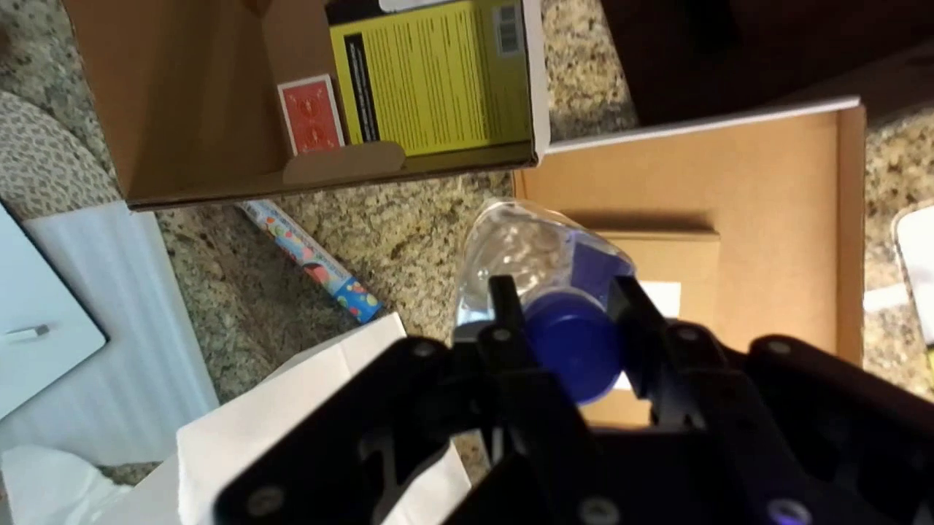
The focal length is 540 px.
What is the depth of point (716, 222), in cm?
56.4
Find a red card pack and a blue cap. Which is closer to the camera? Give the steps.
Red card pack: at (306, 95), depth ≈ 59.2 cm
Blue cap: at (572, 336), depth ≈ 14.8 cm
Depths: 14.8 < 59.2
Answer: blue cap
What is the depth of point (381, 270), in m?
0.660
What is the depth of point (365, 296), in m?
0.651
